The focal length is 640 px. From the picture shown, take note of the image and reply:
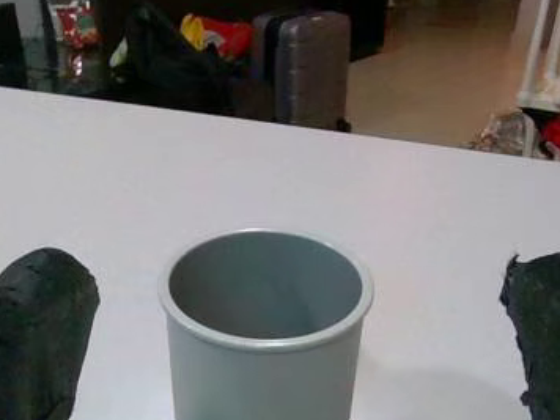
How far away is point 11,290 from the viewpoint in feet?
0.25

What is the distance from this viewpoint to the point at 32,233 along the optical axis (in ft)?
1.35

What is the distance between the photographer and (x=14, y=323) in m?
0.07

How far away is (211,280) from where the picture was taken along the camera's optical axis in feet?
0.87

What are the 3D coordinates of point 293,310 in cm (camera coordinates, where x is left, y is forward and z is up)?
(-0.6, 27.5, -4.3)

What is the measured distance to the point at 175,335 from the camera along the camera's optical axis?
22.3 centimetres

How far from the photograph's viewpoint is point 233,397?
220mm

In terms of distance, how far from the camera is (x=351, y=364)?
0.24 meters

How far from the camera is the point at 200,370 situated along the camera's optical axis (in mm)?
221

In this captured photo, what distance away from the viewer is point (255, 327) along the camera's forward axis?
279 millimetres
